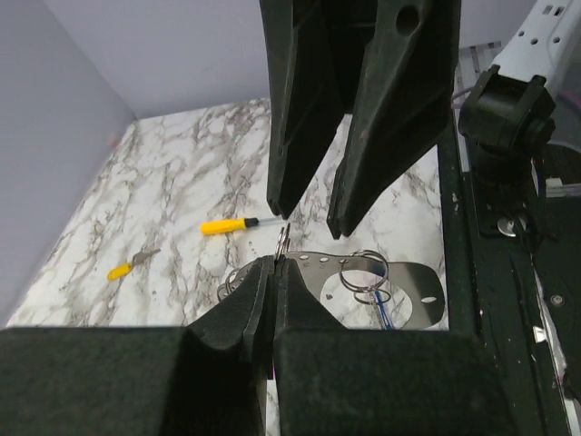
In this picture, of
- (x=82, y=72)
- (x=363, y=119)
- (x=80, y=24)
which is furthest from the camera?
(x=82, y=72)

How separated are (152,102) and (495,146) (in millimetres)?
780

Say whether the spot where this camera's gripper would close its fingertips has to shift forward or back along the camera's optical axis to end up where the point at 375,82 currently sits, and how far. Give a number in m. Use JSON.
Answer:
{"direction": "back", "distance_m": 0.018}

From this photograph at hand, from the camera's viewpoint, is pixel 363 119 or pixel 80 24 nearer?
pixel 363 119

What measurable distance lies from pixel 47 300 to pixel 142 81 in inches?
20.40

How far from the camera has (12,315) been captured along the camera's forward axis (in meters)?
0.617

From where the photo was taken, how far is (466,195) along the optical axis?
0.480 metres

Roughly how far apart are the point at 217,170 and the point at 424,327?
45.5 cm

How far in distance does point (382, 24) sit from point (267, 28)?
0.172 ft

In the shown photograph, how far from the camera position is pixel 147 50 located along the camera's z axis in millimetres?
759

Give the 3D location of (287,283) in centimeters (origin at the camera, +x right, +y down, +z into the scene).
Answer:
(-0.2, 1.9, 11.2)

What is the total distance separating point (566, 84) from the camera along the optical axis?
1.751ft

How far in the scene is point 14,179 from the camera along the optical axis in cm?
64.3

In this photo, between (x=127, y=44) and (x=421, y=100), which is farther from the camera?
(x=127, y=44)

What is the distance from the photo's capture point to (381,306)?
1.396ft

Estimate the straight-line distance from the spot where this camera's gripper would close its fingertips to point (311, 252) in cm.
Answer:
35.3

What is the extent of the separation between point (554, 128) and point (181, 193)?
569mm

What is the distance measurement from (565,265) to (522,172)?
12.3cm

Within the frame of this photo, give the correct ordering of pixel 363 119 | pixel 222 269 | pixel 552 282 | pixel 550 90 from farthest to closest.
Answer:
1. pixel 222 269
2. pixel 552 282
3. pixel 550 90
4. pixel 363 119

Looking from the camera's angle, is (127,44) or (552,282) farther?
(127,44)

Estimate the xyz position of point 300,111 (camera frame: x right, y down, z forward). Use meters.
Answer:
(0.003, -0.050, 0.159)

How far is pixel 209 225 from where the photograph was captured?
0.570 meters

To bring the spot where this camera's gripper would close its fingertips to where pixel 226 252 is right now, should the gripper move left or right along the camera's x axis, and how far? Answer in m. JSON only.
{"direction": "left", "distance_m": 0.096}

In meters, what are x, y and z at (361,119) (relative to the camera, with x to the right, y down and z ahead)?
(0.026, -0.039, 0.135)

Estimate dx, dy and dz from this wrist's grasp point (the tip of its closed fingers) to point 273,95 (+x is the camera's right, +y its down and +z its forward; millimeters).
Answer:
(-2, -74, 6)

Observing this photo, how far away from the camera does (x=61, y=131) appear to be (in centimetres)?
72.9

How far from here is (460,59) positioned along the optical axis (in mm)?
639
